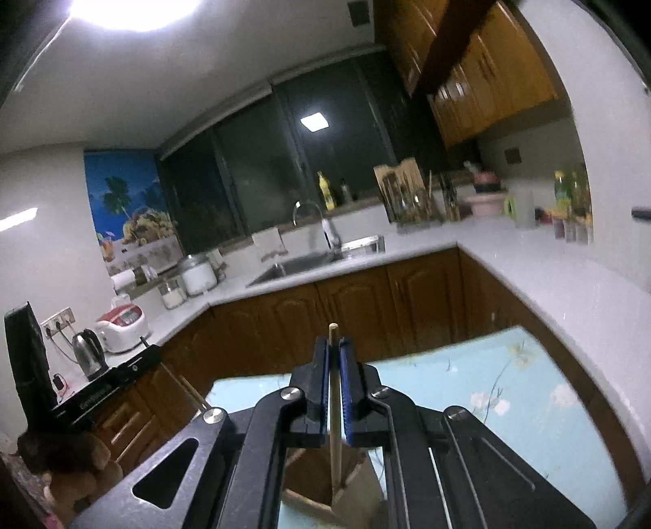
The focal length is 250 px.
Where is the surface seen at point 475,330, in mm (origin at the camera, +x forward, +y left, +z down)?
(1001, -662, 233)

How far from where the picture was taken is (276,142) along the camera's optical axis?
5.644 feet

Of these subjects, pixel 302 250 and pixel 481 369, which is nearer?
pixel 481 369

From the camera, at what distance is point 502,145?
1.083m

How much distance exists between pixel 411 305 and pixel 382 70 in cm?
171.0

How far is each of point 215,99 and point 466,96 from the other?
1849mm

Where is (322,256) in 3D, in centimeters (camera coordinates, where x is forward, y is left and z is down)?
(157.7, 5.7, -14.6)

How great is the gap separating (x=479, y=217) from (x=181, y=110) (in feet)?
7.663

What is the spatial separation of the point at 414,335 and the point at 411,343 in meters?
0.051

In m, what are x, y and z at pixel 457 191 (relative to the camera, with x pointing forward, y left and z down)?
(1.400, -0.816, -0.570)

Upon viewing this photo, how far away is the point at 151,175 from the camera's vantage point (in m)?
1.763

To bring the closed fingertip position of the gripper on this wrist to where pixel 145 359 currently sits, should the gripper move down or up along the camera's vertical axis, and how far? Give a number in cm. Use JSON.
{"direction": "down", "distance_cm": 3.5}

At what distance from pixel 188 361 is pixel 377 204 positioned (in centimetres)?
147.8

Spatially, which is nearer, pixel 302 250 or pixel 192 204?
pixel 302 250

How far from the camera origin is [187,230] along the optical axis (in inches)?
81.70

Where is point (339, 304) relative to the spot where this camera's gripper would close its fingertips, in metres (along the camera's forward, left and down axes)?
(1.124, -0.039, 0.087)

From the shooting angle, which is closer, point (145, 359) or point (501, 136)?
point (145, 359)

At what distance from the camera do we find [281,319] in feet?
4.421

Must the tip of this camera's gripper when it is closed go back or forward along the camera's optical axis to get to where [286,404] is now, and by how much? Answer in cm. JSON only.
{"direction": "back", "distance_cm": 5.5}

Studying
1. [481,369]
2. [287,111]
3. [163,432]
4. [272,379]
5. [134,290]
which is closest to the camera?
[481,369]

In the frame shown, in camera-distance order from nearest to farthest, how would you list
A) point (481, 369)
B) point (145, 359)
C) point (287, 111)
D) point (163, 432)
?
point (145, 359) → point (481, 369) → point (163, 432) → point (287, 111)

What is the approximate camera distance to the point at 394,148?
5.098 feet

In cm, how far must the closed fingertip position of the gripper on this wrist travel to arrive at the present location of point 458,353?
42.7

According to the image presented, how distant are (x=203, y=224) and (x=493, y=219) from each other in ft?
7.353

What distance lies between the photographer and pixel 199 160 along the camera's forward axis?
1863 millimetres

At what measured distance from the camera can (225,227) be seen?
2008mm

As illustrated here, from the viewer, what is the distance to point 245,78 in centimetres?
138.2
